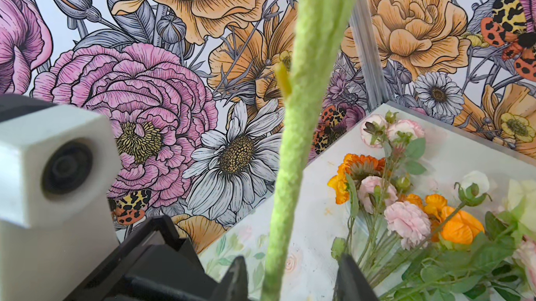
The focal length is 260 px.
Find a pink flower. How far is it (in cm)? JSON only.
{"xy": [155, 100], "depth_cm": 53.8}
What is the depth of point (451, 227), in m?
0.43
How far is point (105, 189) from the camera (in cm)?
10.9
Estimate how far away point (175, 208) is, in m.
0.64
